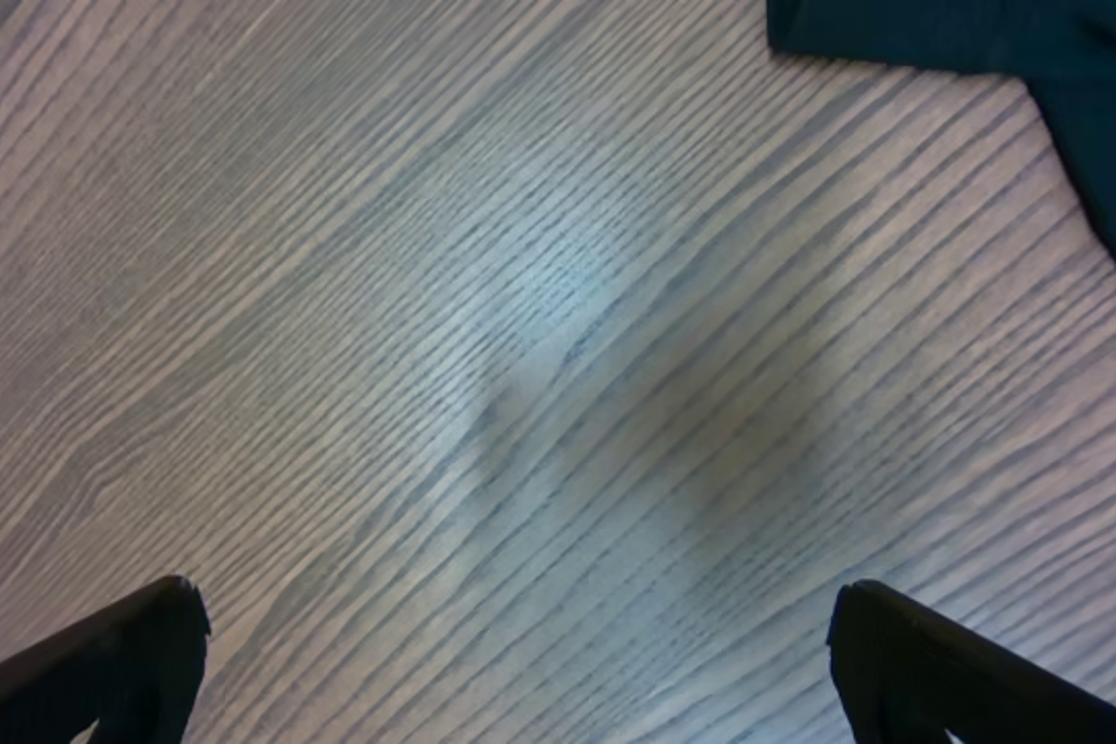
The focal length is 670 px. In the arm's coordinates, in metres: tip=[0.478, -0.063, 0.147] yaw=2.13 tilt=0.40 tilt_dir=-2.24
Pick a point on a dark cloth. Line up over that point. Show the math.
Dark cloth: pixel (1094, 50)
Where the gripper would land: (578, 442)
Offset right in the picture ≈ 0.159 m
Offset up in the picture ≈ 0.130 m
Picture right, in the arm's axes = (cos(yaw), sin(yaw)) = (cos(2.13), sin(2.13)) = (-0.531, 0.848)
Picture up, in the arm's axes = (-sin(yaw), cos(yaw)) = (-0.848, -0.531)
Move = offset right × picture right + offset up × picture up = 0.159 × (-0.531, 0.848) + 0.130 × (-0.848, -0.531) = (-0.195, 0.066) m
Target = tip + move = (0.478, -0.063) + (-0.195, 0.066) = (0.283, 0.003) m
Length of the move = √((-0.195)² + 0.066²) = 0.206 m
Lined up before moving (within 0.02 m)? 0.206 ≥ 0.02, so no
